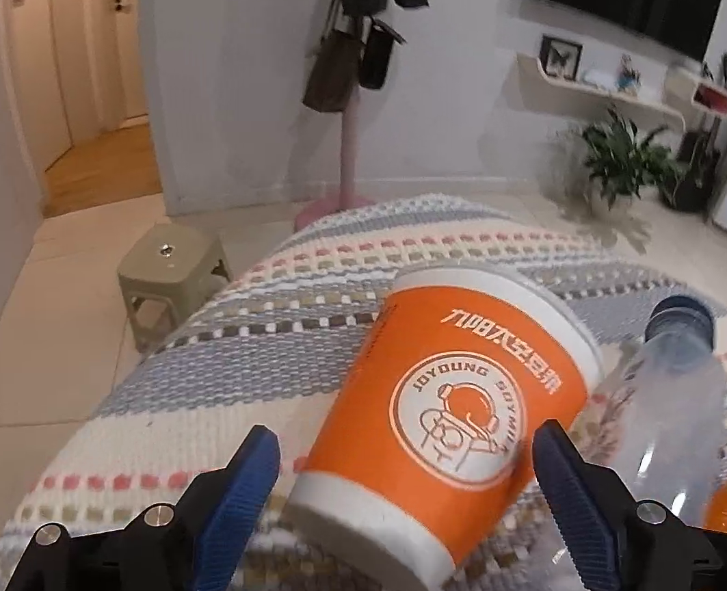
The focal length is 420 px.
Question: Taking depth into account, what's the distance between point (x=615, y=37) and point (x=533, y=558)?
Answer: about 1993 millimetres

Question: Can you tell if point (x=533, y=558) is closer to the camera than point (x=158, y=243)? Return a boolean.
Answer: true

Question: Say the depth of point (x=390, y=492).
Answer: about 104 millimetres

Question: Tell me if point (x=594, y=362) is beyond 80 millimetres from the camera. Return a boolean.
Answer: true

